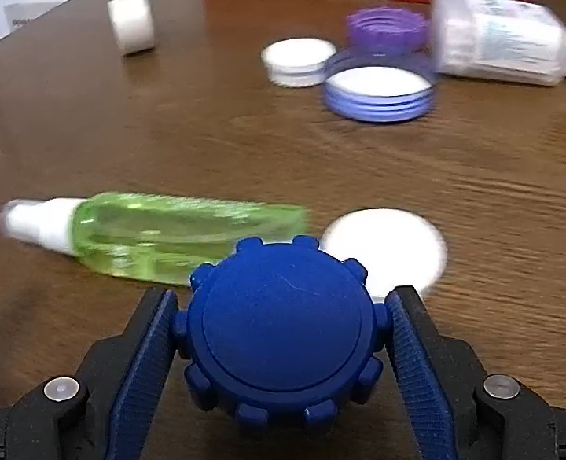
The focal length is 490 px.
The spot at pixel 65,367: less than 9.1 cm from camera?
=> no
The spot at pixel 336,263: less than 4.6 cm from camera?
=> no
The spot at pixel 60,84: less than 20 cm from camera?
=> no
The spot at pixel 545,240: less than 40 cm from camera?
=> yes
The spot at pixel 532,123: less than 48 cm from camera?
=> yes
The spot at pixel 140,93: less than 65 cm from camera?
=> yes
